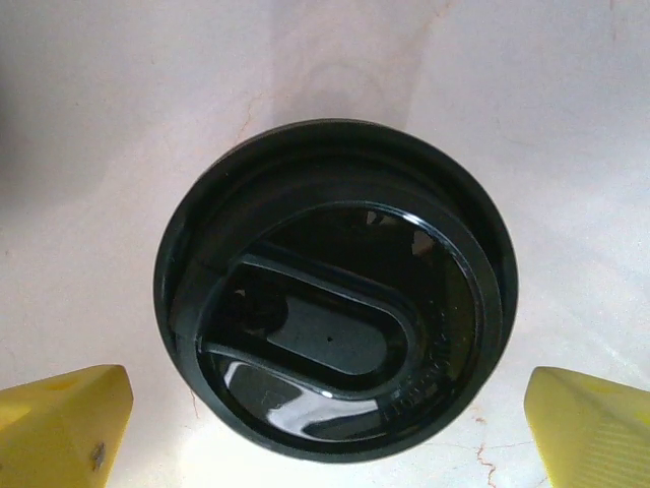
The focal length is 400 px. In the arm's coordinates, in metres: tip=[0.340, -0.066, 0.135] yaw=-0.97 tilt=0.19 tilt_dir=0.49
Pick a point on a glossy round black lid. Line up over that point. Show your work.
Glossy round black lid: pixel (335, 295)
Going straight down, the gripper lands at: (328, 375)
Offset right in the image ≈ 0.001 m
Offset up in the image ≈ 0.021 m
Image right, in the arm's axes = (cos(yaw), sin(yaw)) = (cos(-0.97), sin(-0.97)) = (0.565, -0.825)
Image up, in the arm's axes = (-sin(yaw), cos(yaw)) = (0.825, 0.565)
Move = offset right × image right + offset up × image up = 0.001 × (0.565, -0.825) + 0.021 × (0.825, 0.565) = (0.018, 0.011) m
New position = tip + move = (0.340, -0.066) + (0.018, 0.011) = (0.358, -0.055) m
Length of the move = √(0.018² + 0.011²) = 0.021 m
Lined up before the move (within 0.02 m)? 0.021 ≥ 0.02, so no
